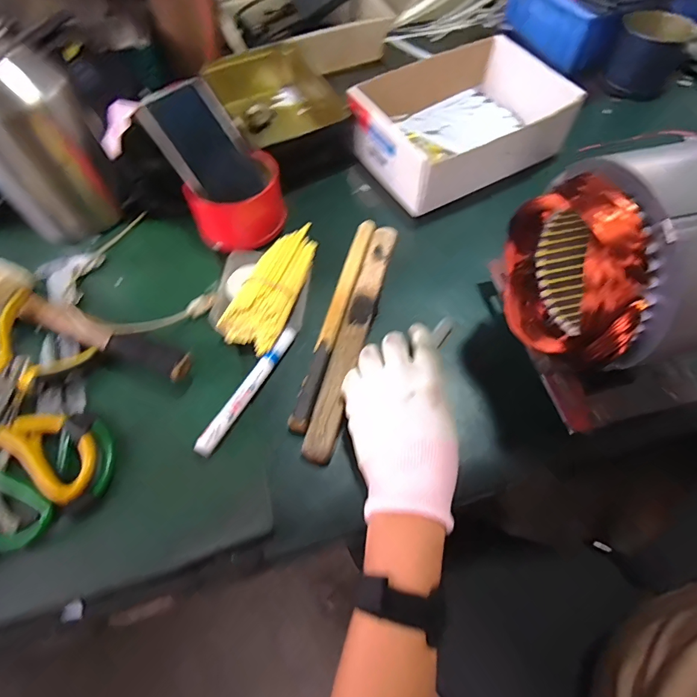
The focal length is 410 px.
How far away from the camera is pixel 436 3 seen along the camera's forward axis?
74.5 cm

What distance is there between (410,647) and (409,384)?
179mm

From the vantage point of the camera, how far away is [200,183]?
0.462m

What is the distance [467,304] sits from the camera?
0.465m

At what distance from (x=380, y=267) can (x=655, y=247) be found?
259mm

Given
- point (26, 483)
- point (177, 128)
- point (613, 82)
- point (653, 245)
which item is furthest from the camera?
point (613, 82)

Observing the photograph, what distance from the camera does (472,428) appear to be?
395 millimetres

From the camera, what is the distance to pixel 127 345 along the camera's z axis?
405 mm

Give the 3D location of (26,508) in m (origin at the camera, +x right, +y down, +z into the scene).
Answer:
(-0.275, 0.136, 0.353)

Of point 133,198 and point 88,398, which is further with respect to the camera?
point 133,198

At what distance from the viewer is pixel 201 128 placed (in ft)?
1.546

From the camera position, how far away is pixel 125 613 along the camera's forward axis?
1.111 ft

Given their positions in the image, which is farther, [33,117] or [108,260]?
[108,260]

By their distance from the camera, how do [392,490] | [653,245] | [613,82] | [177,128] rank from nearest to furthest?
1. [653,245]
2. [392,490]
3. [177,128]
4. [613,82]

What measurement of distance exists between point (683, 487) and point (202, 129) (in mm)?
712

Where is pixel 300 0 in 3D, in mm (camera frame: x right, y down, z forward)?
(-82, -586, 697)

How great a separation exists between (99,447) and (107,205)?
0.301 metres

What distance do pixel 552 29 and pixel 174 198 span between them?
65.3 centimetres

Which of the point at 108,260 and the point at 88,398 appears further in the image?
the point at 108,260

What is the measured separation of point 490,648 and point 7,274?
640 millimetres

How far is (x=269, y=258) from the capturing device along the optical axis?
455mm

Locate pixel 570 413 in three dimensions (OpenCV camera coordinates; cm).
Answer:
(19.7, 5.8, 36.5)

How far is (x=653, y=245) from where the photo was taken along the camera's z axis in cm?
25.5
